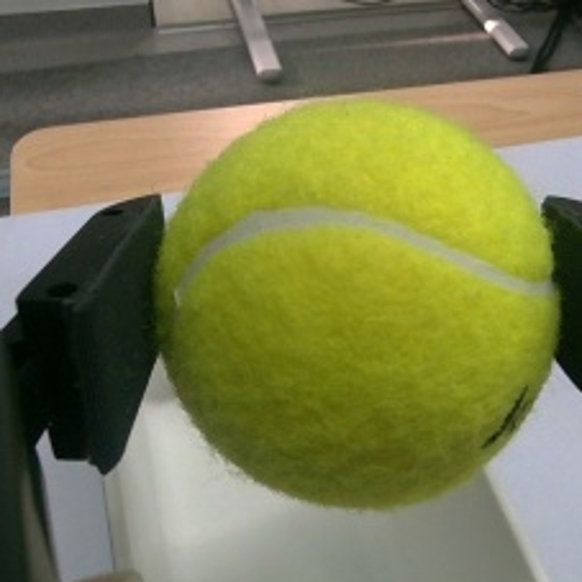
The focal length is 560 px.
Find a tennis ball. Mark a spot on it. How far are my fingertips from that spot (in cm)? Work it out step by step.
Where the fingertips would meet: at (339, 258), depth: about 10.8 cm
Tennis ball: at (357, 298), depth: about 7.8 cm
Ahead = object depth - fingertip depth = 7.8 - 10.8 = -3.0 cm
Right of the fingertips: about 0.1 cm
Down from the fingertips: about 0.7 cm
Total distance = sqrt(ahead^2 + right^2 + down^2) = sqrt((-3.0)^2 + 0.1^2 + 0.7^2) = 3.1 cm
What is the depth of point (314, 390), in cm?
8.0
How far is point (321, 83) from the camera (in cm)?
157.6
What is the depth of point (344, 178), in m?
0.082
